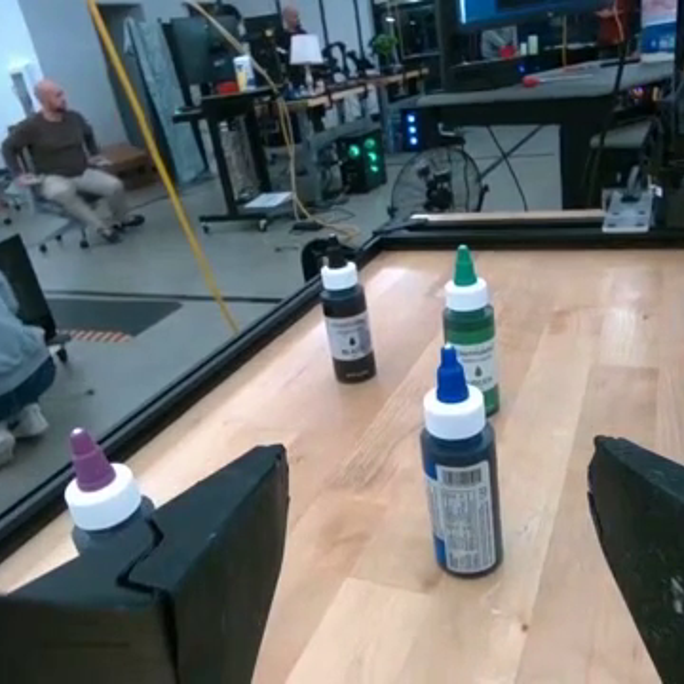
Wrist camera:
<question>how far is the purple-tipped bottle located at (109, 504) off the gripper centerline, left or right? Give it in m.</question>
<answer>That's 0.120 m left.</answer>
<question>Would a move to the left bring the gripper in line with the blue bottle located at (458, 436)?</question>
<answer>No.</answer>
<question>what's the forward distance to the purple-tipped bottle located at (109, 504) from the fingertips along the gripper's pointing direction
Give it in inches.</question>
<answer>Looks like 4.6 in.</answer>
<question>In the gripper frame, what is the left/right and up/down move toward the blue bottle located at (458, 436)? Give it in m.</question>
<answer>Move the gripper 0.025 m right and 0.074 m down.</answer>
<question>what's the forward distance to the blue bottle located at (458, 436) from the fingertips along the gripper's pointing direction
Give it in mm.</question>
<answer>I'd say 147 mm.</answer>
